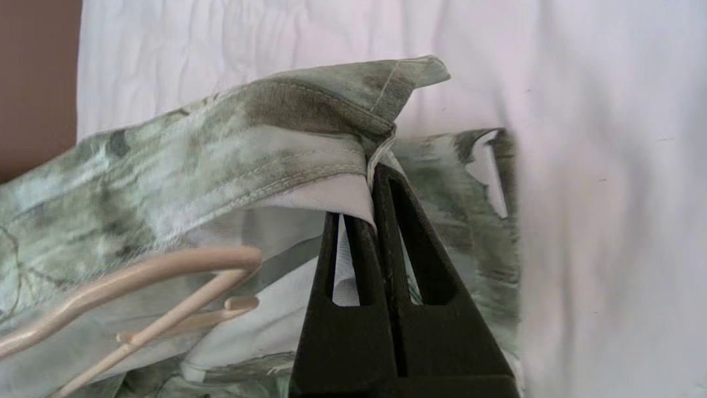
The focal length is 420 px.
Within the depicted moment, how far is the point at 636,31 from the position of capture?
0.567ft

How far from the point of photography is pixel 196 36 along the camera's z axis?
43.8 centimetres

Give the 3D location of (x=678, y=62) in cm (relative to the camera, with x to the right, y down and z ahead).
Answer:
(12.5, -5.3, 16.4)

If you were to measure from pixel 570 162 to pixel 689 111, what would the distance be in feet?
0.149

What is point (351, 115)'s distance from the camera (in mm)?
132

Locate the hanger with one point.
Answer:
(124, 279)

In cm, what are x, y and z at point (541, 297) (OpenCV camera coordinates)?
(8.6, 4.5, 19.5)

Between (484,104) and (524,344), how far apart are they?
121mm

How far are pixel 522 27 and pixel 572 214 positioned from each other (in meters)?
0.093

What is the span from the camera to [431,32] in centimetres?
24.3

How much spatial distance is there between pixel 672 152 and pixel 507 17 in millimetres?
97

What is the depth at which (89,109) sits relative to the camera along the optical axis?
688 mm

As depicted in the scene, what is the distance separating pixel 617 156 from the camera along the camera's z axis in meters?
0.178

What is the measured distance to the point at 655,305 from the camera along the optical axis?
0.165 m

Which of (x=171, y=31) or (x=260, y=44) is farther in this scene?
(x=171, y=31)

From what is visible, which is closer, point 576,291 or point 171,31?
point 576,291

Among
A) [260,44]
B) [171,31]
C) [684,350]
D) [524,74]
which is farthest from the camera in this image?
[171,31]

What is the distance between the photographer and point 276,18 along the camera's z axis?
345 millimetres
